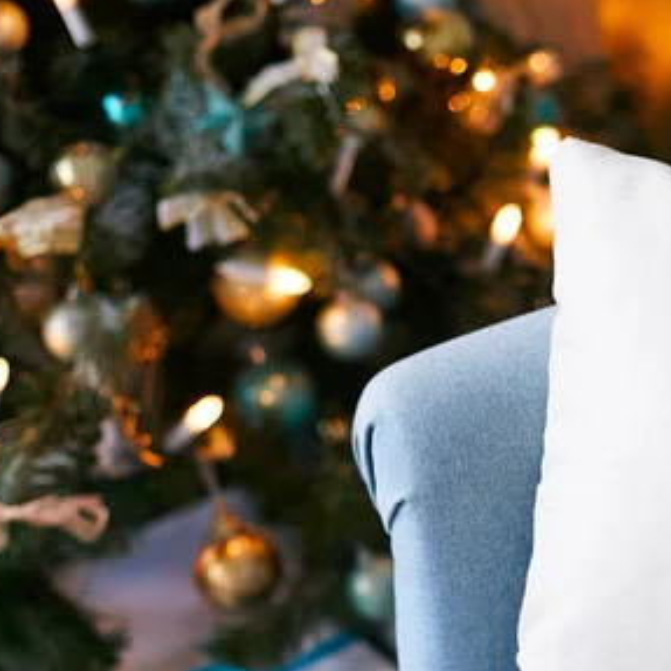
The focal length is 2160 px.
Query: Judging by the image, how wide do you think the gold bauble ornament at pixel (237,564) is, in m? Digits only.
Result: 0.08
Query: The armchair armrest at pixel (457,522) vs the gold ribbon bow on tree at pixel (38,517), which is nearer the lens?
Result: armchair armrest
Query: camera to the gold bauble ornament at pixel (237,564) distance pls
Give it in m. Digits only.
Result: 1.87
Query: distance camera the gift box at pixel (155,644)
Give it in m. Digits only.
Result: 1.94
